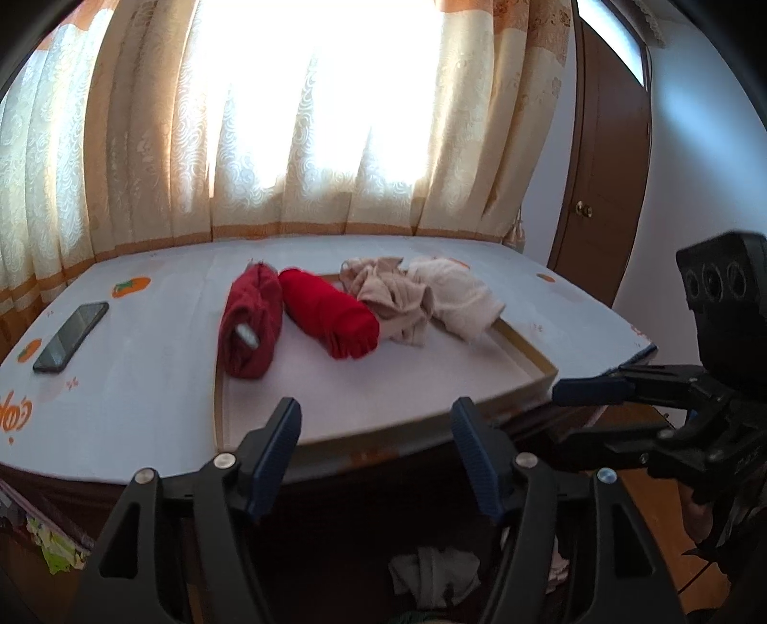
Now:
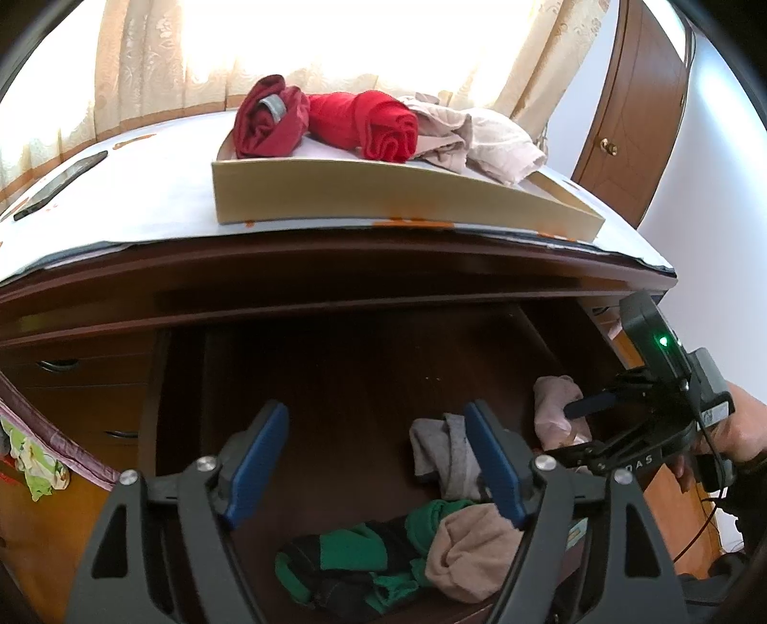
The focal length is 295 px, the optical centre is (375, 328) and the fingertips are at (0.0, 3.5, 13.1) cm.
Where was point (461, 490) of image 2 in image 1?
[430, 601]
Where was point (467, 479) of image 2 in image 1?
[434, 593]
